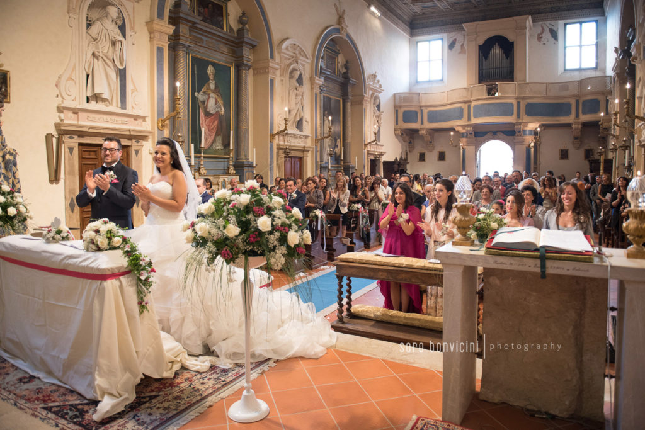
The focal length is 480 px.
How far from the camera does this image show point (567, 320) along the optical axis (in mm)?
3037

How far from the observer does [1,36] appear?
20.4 feet

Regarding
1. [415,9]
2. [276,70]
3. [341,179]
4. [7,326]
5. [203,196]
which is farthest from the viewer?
[415,9]

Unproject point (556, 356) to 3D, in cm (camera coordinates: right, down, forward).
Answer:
(152, 91, 309)

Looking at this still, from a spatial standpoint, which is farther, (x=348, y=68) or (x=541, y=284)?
(x=348, y=68)

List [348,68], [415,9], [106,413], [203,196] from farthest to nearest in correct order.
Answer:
[415,9] > [348,68] > [203,196] > [106,413]

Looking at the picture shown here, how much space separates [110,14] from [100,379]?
6.62m

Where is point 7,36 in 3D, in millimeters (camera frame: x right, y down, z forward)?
(-4179, -2371, 6309)

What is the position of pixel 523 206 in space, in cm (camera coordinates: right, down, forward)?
(222, -9, 526)

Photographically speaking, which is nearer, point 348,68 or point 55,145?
point 55,145

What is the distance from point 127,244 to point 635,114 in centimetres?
1320

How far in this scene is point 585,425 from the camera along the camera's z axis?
2953 mm

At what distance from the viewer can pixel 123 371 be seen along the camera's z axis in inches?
126

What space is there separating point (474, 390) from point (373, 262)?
1.59 m

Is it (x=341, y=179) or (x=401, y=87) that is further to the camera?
(x=401, y=87)

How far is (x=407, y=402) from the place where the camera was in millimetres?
3246

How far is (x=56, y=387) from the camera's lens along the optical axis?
11.1 ft

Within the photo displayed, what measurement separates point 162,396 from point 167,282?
1004 millimetres

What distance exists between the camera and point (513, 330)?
126 inches

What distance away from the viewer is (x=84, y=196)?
4.27m

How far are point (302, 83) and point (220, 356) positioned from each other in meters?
10.4

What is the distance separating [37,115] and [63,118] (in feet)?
1.22

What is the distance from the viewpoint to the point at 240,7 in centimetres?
1133
